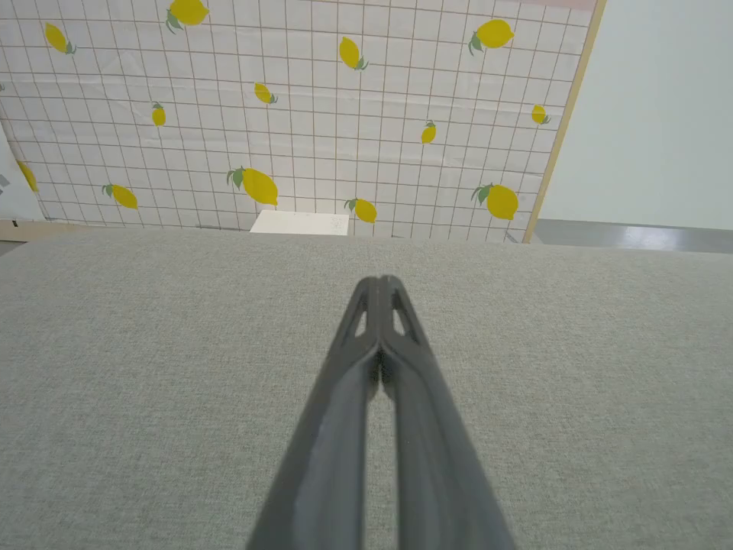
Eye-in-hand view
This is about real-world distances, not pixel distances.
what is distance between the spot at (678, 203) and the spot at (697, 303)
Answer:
around 103.5 cm
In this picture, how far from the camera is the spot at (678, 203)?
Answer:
around 111.1 cm
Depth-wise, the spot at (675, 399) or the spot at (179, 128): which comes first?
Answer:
the spot at (675, 399)
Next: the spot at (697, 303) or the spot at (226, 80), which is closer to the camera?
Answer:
the spot at (697, 303)
